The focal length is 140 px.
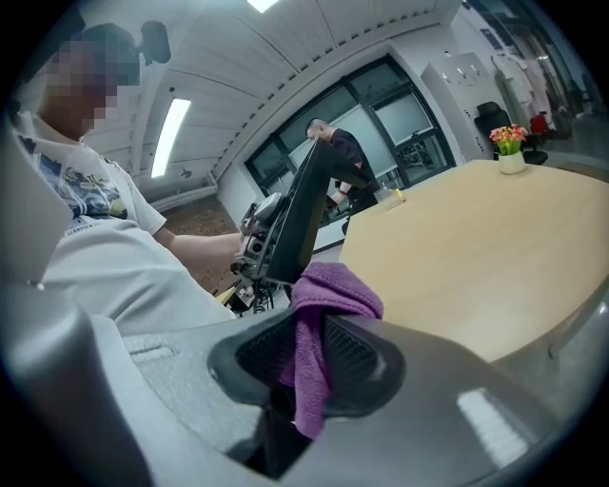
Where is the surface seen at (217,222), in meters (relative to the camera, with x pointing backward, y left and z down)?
(-2.892, 2.047, -0.460)

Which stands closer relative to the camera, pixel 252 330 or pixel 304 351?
pixel 252 330

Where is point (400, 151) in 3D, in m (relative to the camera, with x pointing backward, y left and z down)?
(-1.811, -1.407, -1.415)

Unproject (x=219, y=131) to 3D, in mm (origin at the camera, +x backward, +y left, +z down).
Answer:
(-1743, 1430, -1766)

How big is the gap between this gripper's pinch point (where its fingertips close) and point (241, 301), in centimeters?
257.2

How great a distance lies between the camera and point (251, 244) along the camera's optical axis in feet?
0.868

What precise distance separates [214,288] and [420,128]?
4455mm

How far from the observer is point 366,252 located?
49.8cm

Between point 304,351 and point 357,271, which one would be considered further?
point 357,271

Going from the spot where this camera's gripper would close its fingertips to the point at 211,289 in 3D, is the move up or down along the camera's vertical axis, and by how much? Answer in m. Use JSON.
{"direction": "down", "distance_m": 0.830}

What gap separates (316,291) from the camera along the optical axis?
0.329ft

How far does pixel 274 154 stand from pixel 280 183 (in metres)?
0.578

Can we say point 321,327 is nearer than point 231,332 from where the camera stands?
No

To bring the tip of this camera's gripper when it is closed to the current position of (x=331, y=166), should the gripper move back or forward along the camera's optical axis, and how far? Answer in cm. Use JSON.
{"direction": "forward", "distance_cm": 6.6}

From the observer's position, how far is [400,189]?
6.890ft

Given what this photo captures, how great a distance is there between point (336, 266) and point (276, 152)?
3.037 meters

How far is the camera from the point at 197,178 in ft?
8.150

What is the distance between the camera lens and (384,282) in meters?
0.330

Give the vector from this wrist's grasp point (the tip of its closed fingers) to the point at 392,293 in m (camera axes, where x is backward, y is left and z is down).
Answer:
(-0.180, -0.192, 0.060)

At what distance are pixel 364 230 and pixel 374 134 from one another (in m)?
2.144

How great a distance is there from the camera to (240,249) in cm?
29.4

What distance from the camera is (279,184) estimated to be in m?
2.750

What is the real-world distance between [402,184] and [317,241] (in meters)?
1.780

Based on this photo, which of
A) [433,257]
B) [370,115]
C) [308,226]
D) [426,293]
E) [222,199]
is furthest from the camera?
[222,199]

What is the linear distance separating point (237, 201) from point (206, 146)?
127.3cm

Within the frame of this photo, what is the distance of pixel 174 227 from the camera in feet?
6.953

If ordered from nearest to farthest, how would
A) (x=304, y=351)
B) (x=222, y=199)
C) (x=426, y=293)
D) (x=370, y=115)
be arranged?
(x=304, y=351), (x=426, y=293), (x=370, y=115), (x=222, y=199)
